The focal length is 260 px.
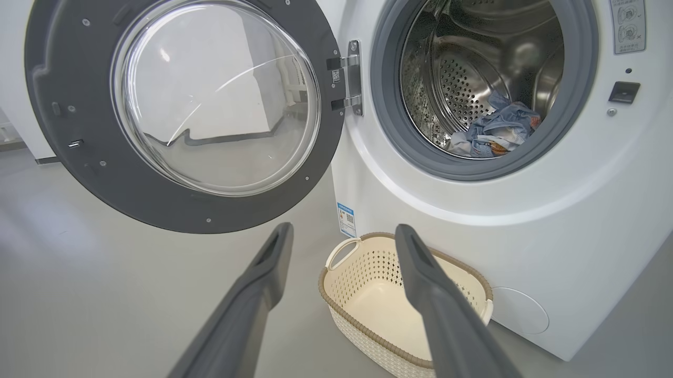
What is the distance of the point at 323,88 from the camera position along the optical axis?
18.61 inches

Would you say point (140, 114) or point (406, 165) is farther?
point (406, 165)

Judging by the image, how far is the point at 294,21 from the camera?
402mm

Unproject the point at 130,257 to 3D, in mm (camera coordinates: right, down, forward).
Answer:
(-659, 223, 807)

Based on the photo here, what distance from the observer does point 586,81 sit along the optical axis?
0.279m

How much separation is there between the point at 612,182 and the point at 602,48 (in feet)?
0.496

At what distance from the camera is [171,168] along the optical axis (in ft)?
1.250

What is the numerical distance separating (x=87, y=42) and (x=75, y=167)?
0.505ft

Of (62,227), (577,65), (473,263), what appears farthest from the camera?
(62,227)

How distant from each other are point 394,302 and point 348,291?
109 millimetres

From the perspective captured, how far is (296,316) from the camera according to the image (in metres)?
0.574

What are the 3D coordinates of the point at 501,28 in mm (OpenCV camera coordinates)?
(362, -350, 549)

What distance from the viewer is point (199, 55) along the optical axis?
34.5 centimetres

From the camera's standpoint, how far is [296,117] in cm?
46.1

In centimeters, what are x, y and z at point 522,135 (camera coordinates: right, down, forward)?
(31.7, -8.9, 43.2)

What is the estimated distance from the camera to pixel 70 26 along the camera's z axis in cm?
26.9

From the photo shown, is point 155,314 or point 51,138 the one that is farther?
point 155,314

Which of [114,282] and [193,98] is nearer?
[193,98]

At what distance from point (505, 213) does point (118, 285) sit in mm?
967

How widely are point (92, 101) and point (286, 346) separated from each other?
1.695 feet

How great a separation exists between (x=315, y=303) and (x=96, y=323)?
1.772 ft

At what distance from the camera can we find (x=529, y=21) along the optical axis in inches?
20.06

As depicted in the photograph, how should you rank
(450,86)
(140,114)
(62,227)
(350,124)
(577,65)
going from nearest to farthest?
1. (577,65)
2. (140,114)
3. (350,124)
4. (450,86)
5. (62,227)
